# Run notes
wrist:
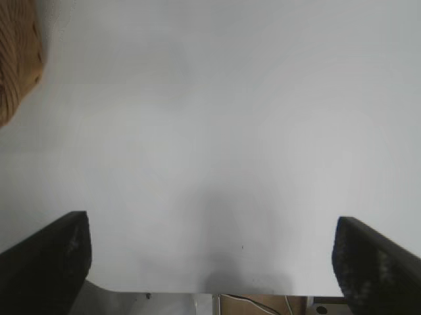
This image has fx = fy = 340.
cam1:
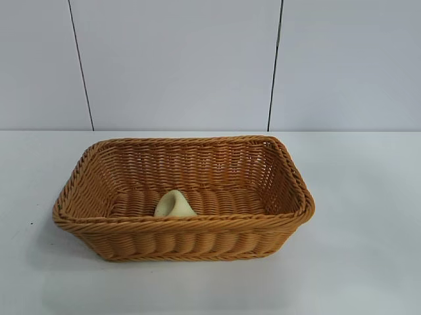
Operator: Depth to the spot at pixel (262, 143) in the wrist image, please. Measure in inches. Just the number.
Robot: 13
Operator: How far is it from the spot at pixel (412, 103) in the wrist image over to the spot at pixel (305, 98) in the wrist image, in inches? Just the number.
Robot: 4
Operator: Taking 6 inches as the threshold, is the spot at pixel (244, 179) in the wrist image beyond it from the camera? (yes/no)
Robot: yes
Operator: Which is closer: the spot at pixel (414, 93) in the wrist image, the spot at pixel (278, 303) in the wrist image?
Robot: spot at pixel (414, 93) in the wrist image
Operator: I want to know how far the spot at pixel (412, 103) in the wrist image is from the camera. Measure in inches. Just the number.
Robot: 12
